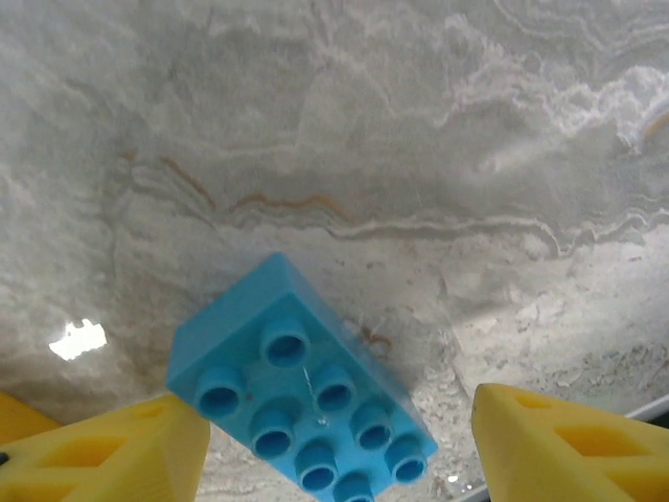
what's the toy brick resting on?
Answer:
a grey marbled surface
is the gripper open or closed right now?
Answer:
it's open
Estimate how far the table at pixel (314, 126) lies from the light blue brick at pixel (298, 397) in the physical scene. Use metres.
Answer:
0.058
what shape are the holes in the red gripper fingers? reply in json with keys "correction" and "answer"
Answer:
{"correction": "the gripper fingers are yellow, not red", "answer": "roughly rectangular"}
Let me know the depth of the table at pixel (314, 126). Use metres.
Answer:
0.085
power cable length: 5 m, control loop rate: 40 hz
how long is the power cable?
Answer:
5 m
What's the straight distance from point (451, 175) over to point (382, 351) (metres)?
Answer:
0.050
